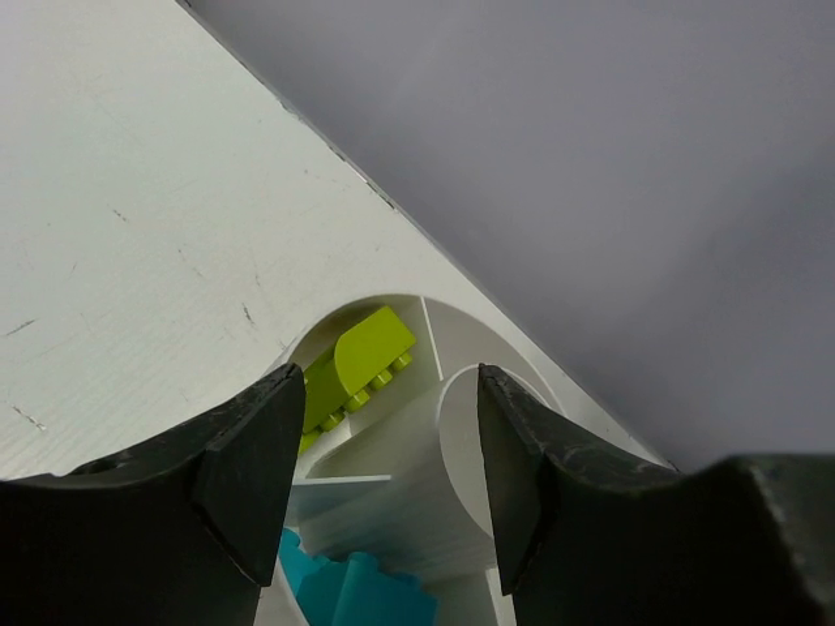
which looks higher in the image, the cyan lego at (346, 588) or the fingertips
the fingertips
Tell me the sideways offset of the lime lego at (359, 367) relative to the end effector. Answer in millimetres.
left 12 mm
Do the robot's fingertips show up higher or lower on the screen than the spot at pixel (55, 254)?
lower
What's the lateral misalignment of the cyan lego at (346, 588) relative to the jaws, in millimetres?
left 11 mm
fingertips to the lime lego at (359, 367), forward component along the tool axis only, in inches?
approximately 0.7 in
